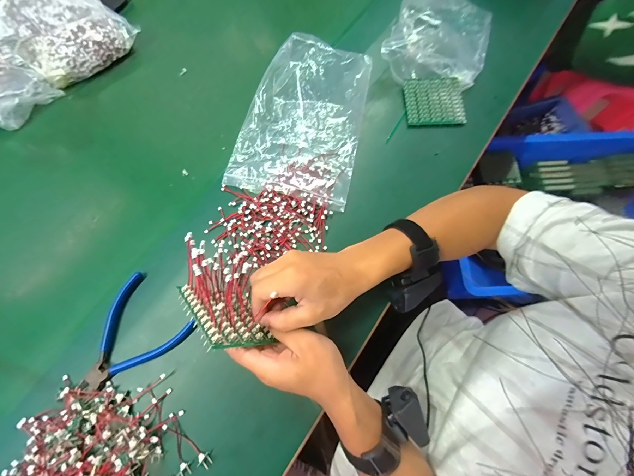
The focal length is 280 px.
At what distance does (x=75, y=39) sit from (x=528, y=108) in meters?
1.295

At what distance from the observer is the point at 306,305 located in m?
0.270

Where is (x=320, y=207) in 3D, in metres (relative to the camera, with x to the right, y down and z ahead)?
(0.004, -0.043, 0.389)

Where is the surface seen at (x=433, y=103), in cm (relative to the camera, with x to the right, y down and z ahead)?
(18.1, -20.8, 43.6)

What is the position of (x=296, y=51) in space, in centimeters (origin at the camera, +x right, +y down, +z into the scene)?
(-3.1, -27.3, 41.1)

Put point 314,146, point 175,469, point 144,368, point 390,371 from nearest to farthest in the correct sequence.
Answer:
point 175,469
point 144,368
point 314,146
point 390,371

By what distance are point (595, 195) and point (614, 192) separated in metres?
0.097

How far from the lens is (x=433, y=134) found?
1.411 feet

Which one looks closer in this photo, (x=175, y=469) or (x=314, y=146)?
(x=175, y=469)

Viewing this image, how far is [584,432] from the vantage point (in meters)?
0.222

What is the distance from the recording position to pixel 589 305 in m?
0.254

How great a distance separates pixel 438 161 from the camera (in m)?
0.427

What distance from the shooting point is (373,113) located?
0.438 meters

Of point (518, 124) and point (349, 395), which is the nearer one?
point (349, 395)

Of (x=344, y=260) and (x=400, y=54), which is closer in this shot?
(x=344, y=260)

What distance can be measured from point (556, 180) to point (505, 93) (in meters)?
0.477

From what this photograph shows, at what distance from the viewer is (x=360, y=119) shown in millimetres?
422

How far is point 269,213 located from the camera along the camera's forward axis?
15.16 inches

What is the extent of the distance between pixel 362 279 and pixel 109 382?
0.323 meters

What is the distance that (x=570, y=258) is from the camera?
26.6 cm

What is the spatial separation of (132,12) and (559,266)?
0.797 meters

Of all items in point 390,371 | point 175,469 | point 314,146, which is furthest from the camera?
point 390,371

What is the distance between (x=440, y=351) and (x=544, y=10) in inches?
32.05
